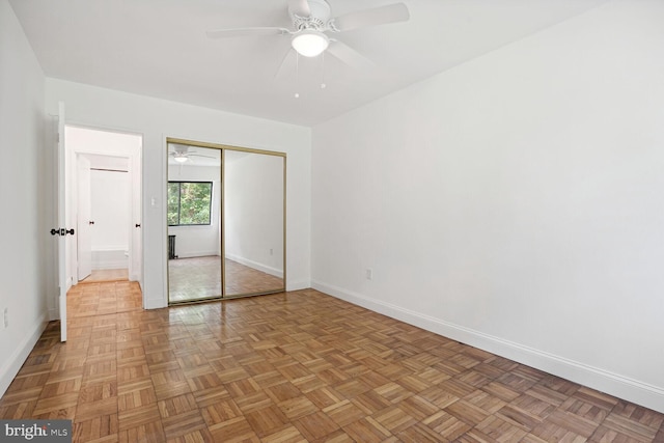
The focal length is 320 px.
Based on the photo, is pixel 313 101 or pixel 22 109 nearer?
pixel 22 109

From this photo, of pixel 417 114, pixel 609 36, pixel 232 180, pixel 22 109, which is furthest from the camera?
pixel 232 180

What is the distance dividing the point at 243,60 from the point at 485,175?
2200 millimetres

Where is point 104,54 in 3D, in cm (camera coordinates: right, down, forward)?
(-183, -134, 259)

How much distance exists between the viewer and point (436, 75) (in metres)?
2.97

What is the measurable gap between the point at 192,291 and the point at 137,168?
2.07 metres

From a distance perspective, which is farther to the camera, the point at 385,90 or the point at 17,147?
the point at 385,90

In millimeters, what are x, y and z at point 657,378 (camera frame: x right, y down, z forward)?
(1832, 882, 1818)

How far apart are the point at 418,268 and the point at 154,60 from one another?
298 centimetres

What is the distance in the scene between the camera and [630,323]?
1.91 m

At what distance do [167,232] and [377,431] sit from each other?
10.4 ft

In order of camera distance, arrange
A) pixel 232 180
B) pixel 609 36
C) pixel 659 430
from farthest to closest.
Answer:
1. pixel 232 180
2. pixel 609 36
3. pixel 659 430

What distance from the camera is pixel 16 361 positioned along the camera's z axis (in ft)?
6.93

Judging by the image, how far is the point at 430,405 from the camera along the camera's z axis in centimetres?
185

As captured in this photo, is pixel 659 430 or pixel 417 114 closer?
pixel 659 430

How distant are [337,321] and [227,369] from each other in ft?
4.34

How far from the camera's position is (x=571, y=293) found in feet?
7.03

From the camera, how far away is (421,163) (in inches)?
124

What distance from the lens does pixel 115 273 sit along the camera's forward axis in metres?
5.68

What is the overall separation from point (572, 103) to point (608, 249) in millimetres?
972

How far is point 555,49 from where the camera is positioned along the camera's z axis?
221 cm

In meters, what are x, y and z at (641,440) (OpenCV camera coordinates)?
(1.52, 1.07, 1.58)

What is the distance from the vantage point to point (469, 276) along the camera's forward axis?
2721mm
